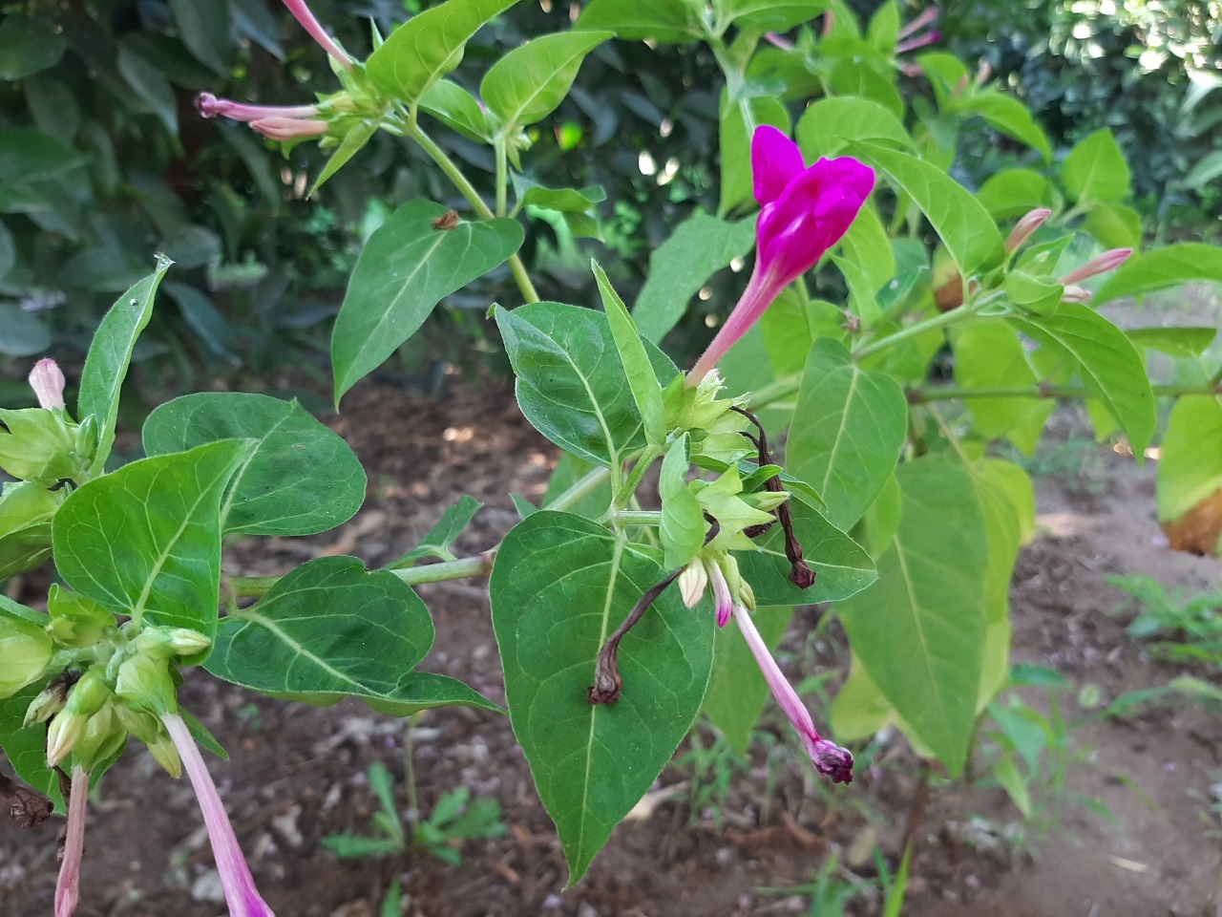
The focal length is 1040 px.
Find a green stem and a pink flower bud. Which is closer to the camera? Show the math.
Green stem: at (405, 575), depth: about 20.1 cm
Pink flower bud: at (287, 127), depth: about 23.8 cm
Comparison: 20.1 < 23.8
Answer: green stem
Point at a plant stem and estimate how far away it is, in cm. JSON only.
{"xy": [471, 199], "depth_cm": 26.3}
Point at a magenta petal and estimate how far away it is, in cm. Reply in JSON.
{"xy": [773, 162], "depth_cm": 19.1}
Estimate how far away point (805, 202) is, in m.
0.19
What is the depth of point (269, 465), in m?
0.20
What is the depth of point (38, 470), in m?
0.18
